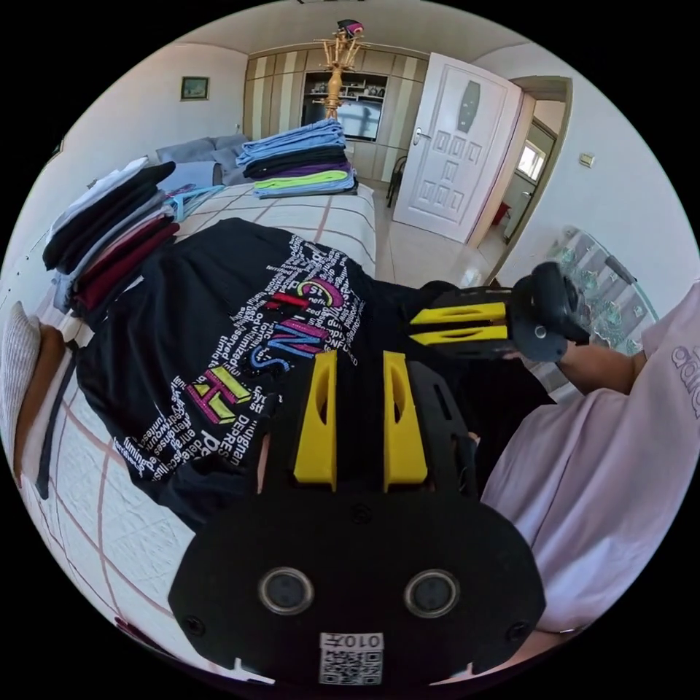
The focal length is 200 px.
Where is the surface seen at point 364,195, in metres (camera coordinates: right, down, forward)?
(0.062, -0.798, 0.811)

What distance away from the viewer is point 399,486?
0.203 ft

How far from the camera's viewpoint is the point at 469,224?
2.100 m

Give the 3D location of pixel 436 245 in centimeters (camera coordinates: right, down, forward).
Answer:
(105.2, -141.0, 220.1)

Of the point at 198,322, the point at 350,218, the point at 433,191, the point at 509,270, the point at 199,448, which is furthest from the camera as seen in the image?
the point at 433,191

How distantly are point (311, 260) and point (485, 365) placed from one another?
0.427 metres

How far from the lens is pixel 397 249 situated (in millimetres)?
1969

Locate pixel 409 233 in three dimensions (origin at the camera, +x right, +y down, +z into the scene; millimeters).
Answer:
(726, -1579, 2254)

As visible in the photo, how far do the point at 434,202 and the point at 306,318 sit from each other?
2762mm

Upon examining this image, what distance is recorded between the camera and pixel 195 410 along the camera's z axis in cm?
21.4

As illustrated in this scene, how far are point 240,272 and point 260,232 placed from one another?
162 millimetres

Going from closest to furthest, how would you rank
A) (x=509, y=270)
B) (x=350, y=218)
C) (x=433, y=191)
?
(x=350, y=218)
(x=509, y=270)
(x=433, y=191)

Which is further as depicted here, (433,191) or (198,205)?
(433,191)

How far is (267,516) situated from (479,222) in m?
3.162

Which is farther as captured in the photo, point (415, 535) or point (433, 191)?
point (433, 191)

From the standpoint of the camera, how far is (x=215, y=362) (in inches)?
10.10

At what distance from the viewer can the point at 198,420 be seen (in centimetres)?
21.0

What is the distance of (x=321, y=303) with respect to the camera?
0.348 m

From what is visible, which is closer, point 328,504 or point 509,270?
point 328,504

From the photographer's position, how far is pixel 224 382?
0.801 ft

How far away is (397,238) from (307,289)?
7.457 feet

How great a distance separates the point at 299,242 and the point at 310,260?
0.069m

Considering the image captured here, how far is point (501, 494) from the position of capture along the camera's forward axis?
0.190m
